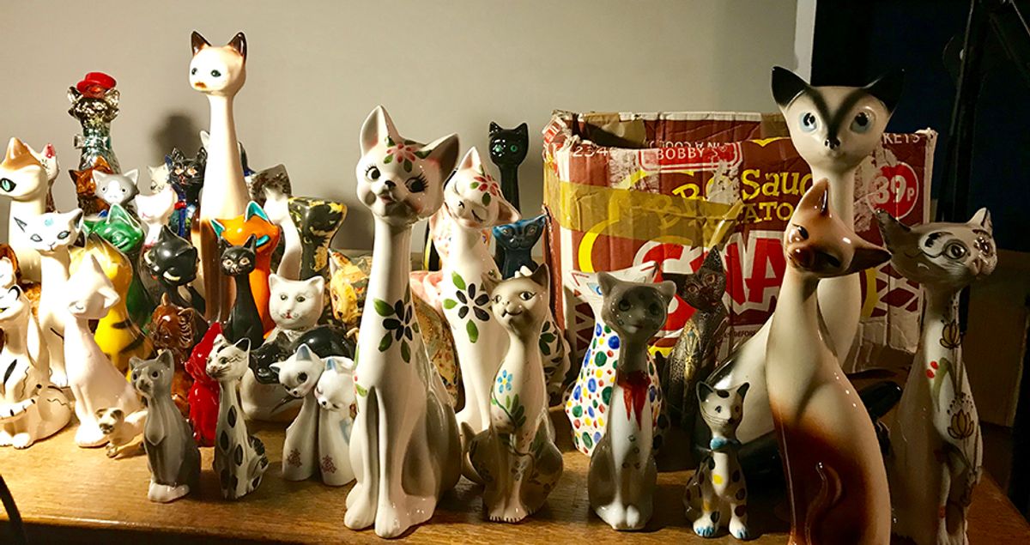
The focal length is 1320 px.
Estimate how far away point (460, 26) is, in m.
1.36
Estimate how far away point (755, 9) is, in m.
1.31
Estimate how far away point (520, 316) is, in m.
0.94
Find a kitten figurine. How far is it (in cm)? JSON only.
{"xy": [820, 390], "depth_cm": 88.1}
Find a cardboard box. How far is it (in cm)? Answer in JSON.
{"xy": [711, 207], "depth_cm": 111.9}
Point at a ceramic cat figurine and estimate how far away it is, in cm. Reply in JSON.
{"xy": [393, 344], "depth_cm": 94.4}
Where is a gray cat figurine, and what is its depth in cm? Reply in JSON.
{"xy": [165, 431], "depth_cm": 99.4}
